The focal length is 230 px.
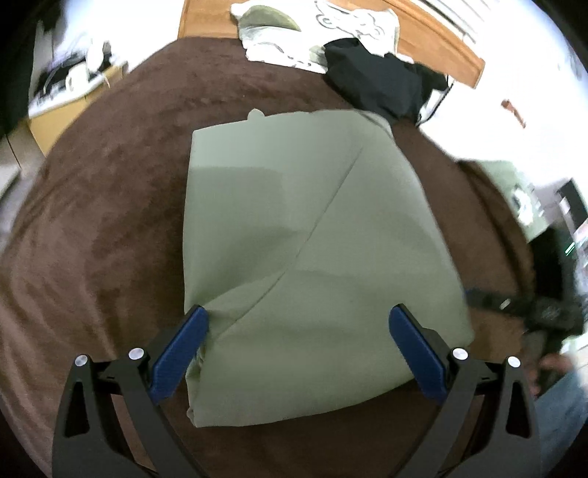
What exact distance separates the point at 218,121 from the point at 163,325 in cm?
27.8

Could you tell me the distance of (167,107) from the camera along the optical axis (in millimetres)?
269

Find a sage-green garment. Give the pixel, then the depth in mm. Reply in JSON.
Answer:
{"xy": [304, 250], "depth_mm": 158}

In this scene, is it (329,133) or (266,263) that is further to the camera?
(329,133)

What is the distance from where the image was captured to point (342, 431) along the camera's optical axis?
14.4 centimetres

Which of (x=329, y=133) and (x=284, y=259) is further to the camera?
(x=329, y=133)

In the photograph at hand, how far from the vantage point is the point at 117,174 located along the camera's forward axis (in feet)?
0.631

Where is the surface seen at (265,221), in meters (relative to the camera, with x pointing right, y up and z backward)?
(-0.021, 0.016, -0.158)

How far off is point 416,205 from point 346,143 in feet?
0.323

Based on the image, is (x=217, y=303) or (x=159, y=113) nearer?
(x=217, y=303)

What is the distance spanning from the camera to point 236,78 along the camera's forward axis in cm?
37.1

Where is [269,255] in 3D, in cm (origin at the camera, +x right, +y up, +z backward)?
(-1.7, -0.7, -14.9)

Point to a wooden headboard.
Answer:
(441, 44)

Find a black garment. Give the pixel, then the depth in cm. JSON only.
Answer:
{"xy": [378, 85], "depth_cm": 42.5}

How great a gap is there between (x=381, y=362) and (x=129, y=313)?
0.195 metres

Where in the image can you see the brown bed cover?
(92, 239)

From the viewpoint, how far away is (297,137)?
0.210 m

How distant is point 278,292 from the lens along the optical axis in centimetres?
13.9

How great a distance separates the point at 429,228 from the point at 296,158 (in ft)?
0.477

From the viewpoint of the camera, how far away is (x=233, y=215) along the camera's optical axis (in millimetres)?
153

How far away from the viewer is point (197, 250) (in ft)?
0.449
